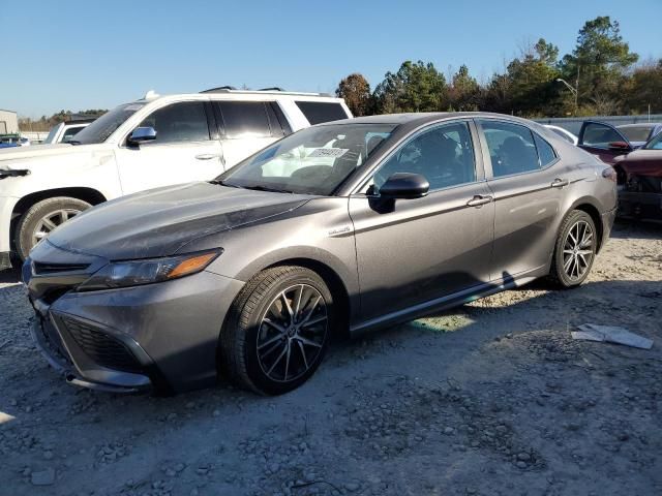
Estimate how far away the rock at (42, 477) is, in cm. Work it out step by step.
Opposite edges: (30, 480), (55, 475)
Physical span ~ 11.4 cm
Span in pixels = sqrt((55 - 30)**2 + (480 - 475)**2) = 25 px
Focal length ~ 540 px
Depth = focal length * physical span / span in pixels = 540 * 11.4 / 25 = 246.2 cm
